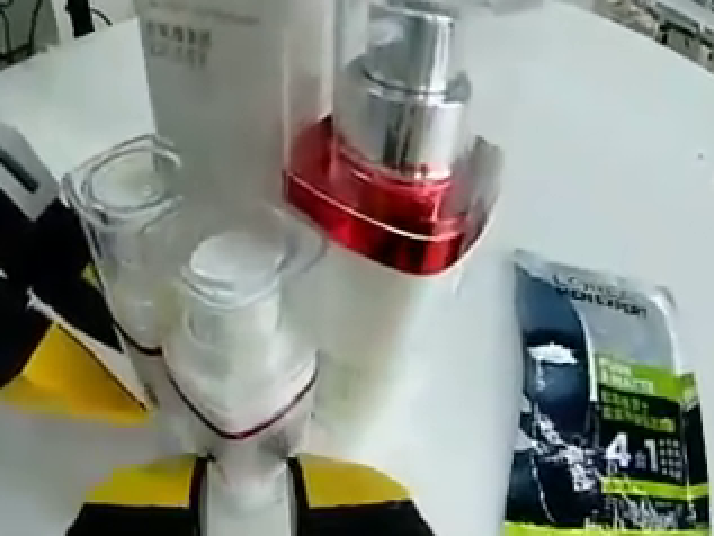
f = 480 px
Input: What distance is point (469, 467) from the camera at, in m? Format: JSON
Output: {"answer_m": 0.174}
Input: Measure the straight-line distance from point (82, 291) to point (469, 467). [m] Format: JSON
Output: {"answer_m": 0.158}
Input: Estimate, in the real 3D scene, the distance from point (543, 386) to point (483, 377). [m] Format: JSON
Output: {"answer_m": 0.029}
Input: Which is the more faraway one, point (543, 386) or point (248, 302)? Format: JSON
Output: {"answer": "point (543, 386)"}
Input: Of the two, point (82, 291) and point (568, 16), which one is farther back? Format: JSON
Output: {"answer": "point (568, 16)"}
